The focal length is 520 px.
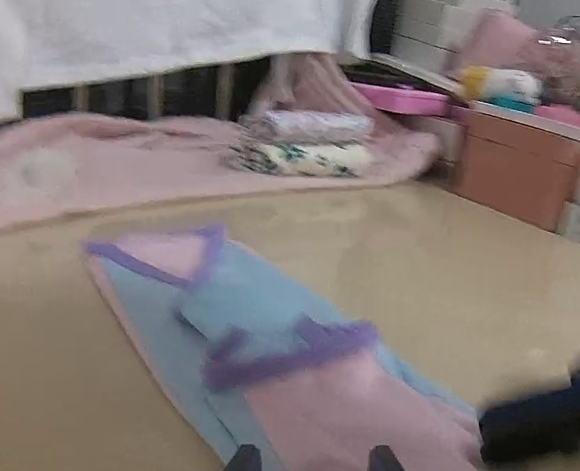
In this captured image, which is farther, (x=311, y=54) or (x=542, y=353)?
(x=311, y=54)

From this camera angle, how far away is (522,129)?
25.57 inches

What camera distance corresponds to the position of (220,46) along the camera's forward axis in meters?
0.799

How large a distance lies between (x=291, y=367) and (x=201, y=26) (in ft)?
2.239

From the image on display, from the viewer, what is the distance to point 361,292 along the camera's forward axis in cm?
38.9

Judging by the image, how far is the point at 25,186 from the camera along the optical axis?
546 millimetres

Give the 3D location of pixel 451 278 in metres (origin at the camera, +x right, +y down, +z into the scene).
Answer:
(0.141, 0.035, 0.435)

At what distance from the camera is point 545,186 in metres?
0.626

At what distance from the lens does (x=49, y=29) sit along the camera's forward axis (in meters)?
0.679

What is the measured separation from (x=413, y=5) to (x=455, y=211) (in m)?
0.563

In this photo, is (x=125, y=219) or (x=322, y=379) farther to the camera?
(x=125, y=219)

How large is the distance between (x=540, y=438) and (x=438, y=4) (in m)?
0.959

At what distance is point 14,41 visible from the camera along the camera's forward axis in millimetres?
640

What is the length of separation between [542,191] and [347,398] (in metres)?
0.513

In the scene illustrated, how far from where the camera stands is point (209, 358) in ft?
0.907

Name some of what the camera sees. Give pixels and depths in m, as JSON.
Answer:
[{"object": "pink blanket", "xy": [75, 182], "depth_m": 0.567}]

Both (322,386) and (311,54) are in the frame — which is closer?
(322,386)

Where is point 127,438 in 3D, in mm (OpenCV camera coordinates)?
(-77, 90, 216)
